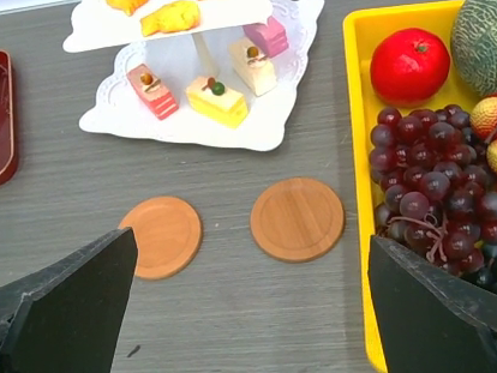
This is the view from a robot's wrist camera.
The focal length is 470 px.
Suppose two grippers wait at opposite side edges of the image. Which one, right or left, has the longer reach to the yellow tray near (366, 28)? left
Suppose you trimmed away the left half of the picture. Would most of the yellow tray near (366, 28) remain? yes
